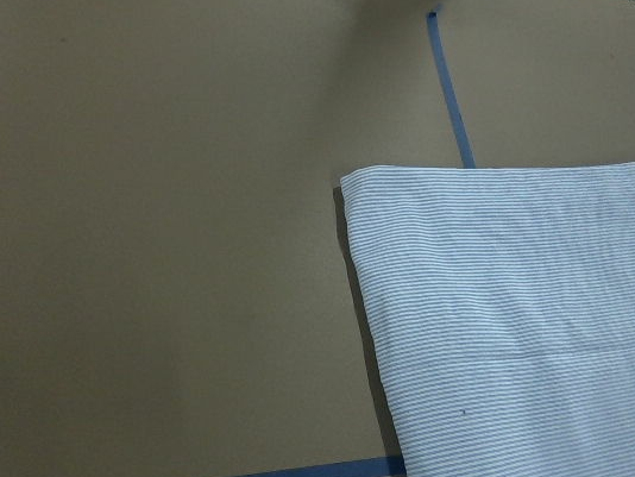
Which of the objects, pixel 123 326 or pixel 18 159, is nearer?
pixel 123 326

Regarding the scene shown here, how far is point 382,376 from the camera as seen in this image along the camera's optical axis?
302mm

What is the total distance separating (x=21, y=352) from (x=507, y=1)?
45.9 centimetres

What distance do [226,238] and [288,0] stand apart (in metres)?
0.20

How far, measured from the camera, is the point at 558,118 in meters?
0.44

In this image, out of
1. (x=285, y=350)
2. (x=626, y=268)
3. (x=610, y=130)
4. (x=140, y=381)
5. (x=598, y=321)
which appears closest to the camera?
(x=140, y=381)

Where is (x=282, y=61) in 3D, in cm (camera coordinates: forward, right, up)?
(39.1, -2.4, 12.3)

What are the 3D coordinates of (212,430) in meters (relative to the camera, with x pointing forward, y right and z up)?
(0.273, -0.052, -0.095)

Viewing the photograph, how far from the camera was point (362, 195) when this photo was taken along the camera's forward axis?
0.34 metres

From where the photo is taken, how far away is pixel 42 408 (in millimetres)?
259

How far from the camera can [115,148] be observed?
1.077ft

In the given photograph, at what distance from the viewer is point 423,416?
293 millimetres

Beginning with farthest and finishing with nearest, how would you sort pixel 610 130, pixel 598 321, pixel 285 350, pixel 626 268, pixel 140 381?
pixel 610 130
pixel 626 268
pixel 598 321
pixel 285 350
pixel 140 381

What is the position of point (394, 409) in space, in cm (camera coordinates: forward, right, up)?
(29.3, 4.1, -9.2)

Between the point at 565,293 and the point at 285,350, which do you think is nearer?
the point at 285,350

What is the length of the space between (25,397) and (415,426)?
0.19m

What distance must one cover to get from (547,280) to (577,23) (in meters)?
0.27

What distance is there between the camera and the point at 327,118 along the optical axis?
380 mm

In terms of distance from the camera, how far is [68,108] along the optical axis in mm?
332

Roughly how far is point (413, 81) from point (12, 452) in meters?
0.34

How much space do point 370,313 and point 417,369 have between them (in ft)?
0.13

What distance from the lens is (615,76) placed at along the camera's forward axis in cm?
47.9

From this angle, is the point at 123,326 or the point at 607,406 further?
the point at 607,406
